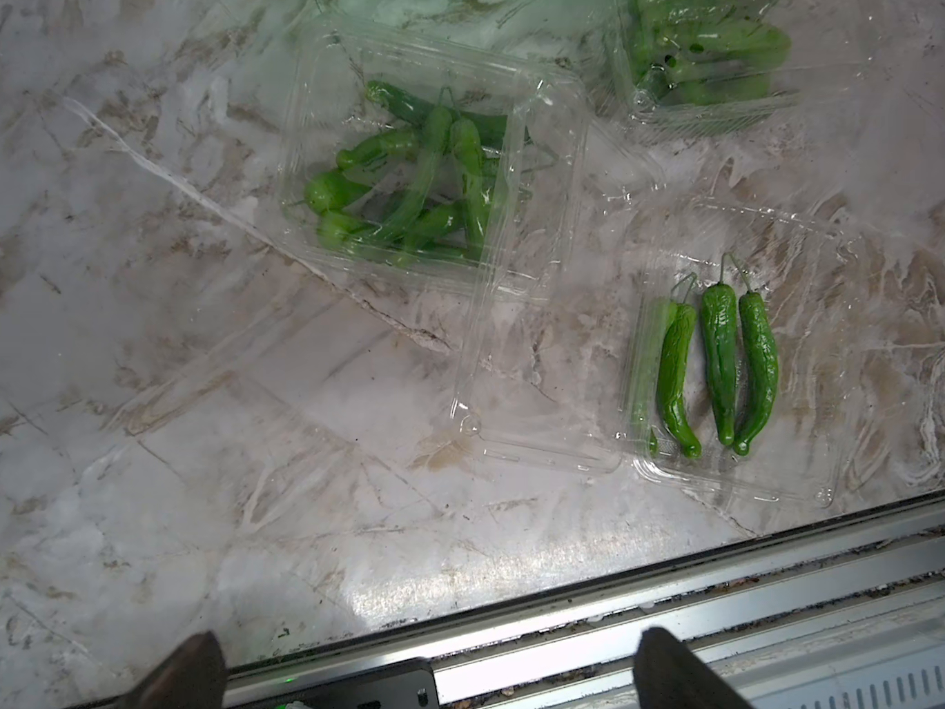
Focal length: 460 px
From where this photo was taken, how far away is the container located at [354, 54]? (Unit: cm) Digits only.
32.3
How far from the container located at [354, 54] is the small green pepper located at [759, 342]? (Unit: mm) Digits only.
336
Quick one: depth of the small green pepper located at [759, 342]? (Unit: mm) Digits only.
319
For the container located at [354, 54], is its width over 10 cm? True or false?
true
